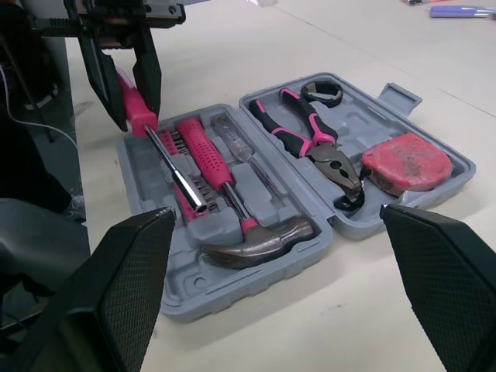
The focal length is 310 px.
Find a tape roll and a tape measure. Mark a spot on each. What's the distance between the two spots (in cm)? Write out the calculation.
Tape roll: at (322, 91), depth ≈ 34.9 cm
Tape measure: at (407, 163), depth ≈ 23.7 cm
Offset in the image plane ≈ 9.8 cm
Depth offset = 34.9 - 23.7 = 11.2 cm
Total distance = √(offset in the image plane² + depth offset²) = √(9.8² + 11.2²) = 14.9 cm
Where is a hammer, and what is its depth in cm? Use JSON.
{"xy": [209, 163], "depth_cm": 26.0}
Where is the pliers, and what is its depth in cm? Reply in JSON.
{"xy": [311, 143], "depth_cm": 27.7}
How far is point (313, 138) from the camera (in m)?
0.273
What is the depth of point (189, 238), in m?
0.212
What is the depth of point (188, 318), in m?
0.176
